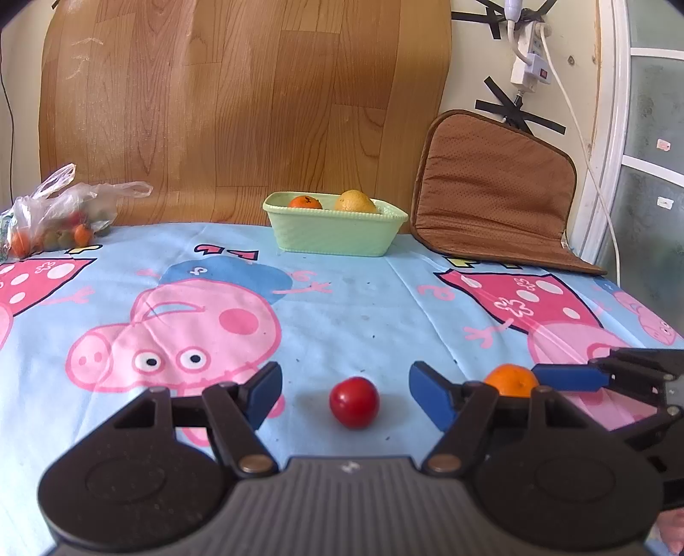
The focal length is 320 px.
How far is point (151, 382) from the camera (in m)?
0.15
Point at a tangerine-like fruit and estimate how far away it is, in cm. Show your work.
Position in the image: (304, 202)
Edges: (290, 201), (320, 203)
Size in pixels = √((320 − 290)² + (203 − 201)²) = 30 px
Physical size ≈ 3.3 cm
Distance = focal length × physical size / size in pixels = 320 × 3.3 / 30 = 35.2 cm
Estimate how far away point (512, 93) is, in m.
0.45
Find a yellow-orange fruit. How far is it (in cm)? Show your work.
Position in the image: (354, 202)
Edges: (336, 199), (373, 202)
Size in pixels = √((373 − 336)² + (202 − 199)²) = 37 px
Physical size ≈ 5.3 cm
Distance = focal length × physical size / size in pixels = 320 × 5.3 / 37 = 45.8 cm
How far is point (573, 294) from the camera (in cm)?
34.3
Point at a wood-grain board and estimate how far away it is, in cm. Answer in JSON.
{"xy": [239, 94], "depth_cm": 39.3}
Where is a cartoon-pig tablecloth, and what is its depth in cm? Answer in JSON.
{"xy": [350, 300], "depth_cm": 27.2}
